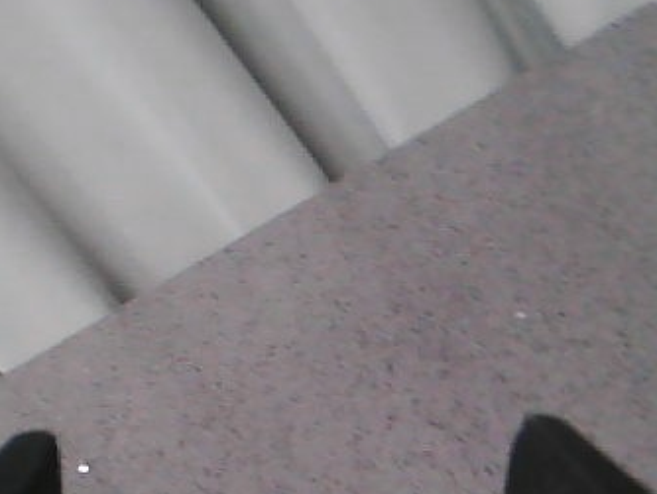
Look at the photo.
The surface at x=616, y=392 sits 390 millimeters from the camera.
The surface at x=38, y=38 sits 577 millimeters from the camera.
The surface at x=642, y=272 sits 432 millimeters from the camera.
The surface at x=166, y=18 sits 565 millimeters from the camera.
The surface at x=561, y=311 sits 439 millimeters from the camera.
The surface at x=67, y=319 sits 661 millimeters from the camera.
